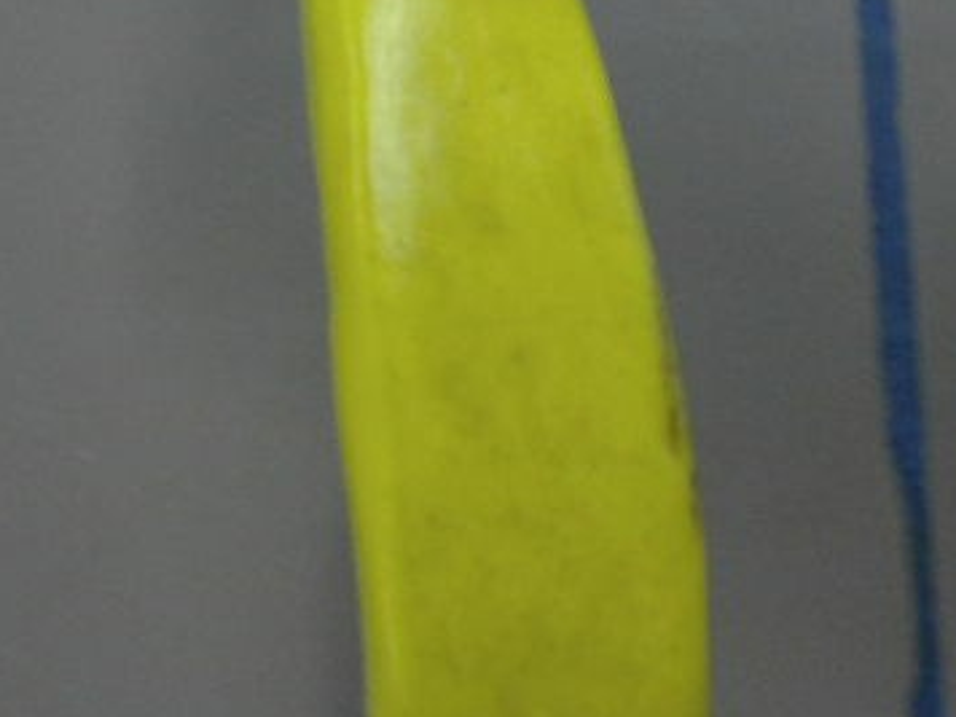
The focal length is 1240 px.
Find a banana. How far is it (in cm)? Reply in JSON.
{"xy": [519, 465], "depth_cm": 12.0}
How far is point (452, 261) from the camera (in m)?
0.124
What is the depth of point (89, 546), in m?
0.371
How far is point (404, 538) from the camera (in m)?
0.121
